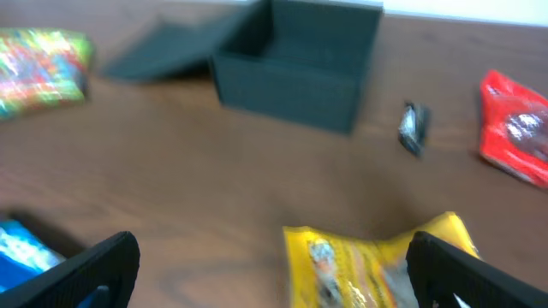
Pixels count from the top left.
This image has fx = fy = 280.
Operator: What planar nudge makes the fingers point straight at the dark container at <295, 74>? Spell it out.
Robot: right one inch, then up one inch
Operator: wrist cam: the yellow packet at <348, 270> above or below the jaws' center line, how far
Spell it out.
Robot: down four inches
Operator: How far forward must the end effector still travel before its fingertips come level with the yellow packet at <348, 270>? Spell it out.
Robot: three inches
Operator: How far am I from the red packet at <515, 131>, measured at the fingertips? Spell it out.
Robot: fourteen inches
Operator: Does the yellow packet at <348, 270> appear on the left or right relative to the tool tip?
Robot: right
